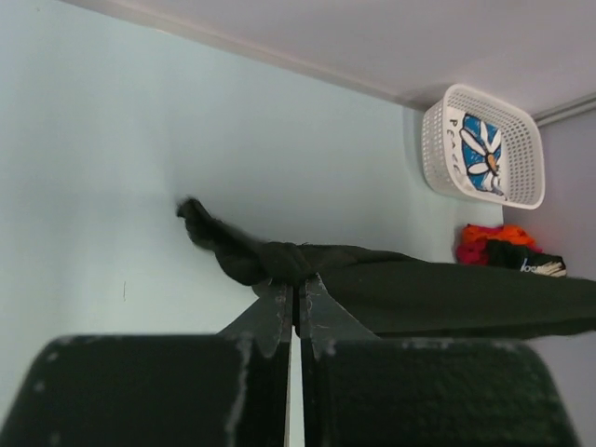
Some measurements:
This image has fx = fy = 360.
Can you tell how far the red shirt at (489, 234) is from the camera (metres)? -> About 0.806m
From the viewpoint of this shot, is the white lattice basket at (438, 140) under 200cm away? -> Yes
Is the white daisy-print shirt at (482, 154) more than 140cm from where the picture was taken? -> No
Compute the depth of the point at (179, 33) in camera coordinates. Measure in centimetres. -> About 56.3cm
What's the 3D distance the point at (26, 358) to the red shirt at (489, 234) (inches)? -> About 33.3in
